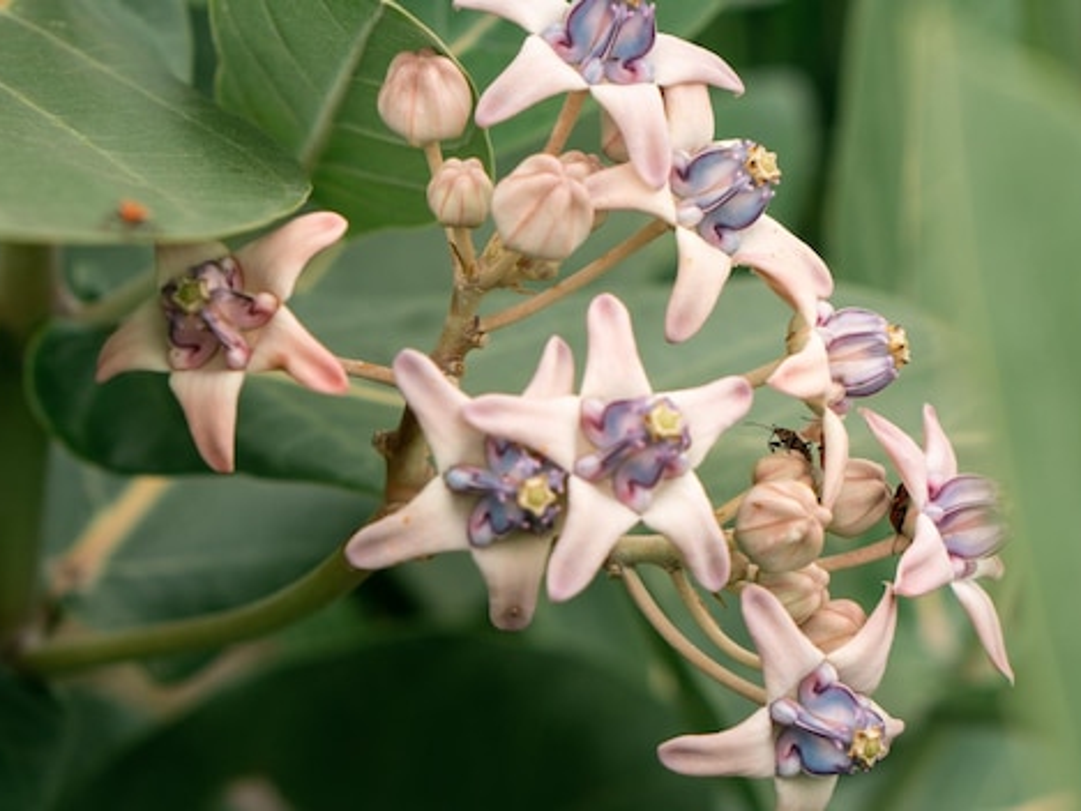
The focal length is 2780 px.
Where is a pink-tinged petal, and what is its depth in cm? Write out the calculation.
Pixel: (411, 531)
Edge pixels: (346, 558), (469, 505)
Apparent size = sqrt((469 - 346)**2 + (558 - 505)**2) = 134 px
Real size ~ 1.8 cm
Distance from the camera = focal length * real size / apparent size = 2780 * 1.8 / 134 = 37.3 cm
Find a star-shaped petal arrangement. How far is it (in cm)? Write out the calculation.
Pixel: (625, 455)
Edge pixels: (588, 307), (704, 586)
Apparent size = sqrt((704 - 588)**2 + (586 - 307)**2) = 302 px
Real size ~ 4.0 cm
Distance from the camera = focal length * real size / apparent size = 2780 * 4.0 / 302 = 36.8 cm
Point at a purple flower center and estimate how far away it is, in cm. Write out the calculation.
Pixel: (510, 491)
Edge pixels: (450, 489), (565, 487)
Apparent size = sqrt((565 - 450)**2 + (489 - 487)**2) = 115 px
Real size ~ 1.5 cm
Distance from the camera = focal length * real size / apparent size = 2780 * 1.5 / 115 = 36.3 cm
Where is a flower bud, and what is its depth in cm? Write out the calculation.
Pixel: (542, 208)
Edge pixels: (519, 164), (570, 254)
Apparent size = sqrt((570 - 519)**2 + (254 - 164)**2) = 103 px
Real size ~ 1.4 cm
Distance from the camera = focal length * real size / apparent size = 2780 * 1.4 / 103 = 37.8 cm
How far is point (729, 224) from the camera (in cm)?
40.0
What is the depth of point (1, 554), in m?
0.499
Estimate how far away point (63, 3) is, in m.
0.418
